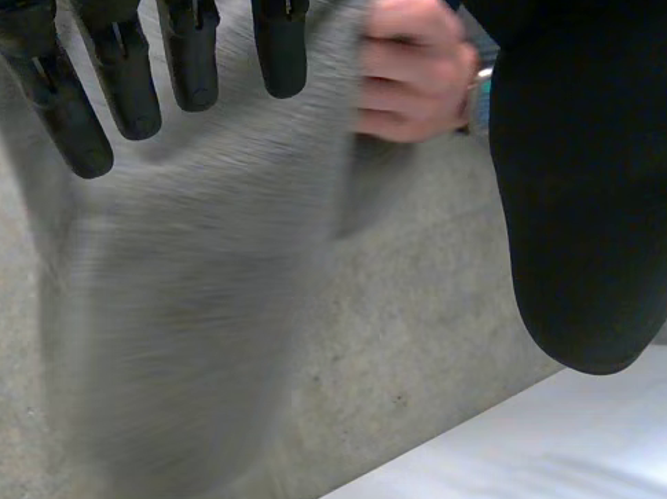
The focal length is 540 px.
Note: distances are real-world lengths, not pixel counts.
Euclidean distance the point at (453, 462) to the point at (502, 322)	0.267 m
camera depth of the point at (396, 463)	0.751 m
depth to the point at (502, 322)	0.884 m
the point at (394, 326) distance from lens	0.796 m
estimated 3D distance, the point at (396, 463) to the point at (615, 470)	0.280 m
the point at (402, 429) to the point at (394, 326) dist	0.151 m
distance camera to the point at (615, 470)	0.578 m
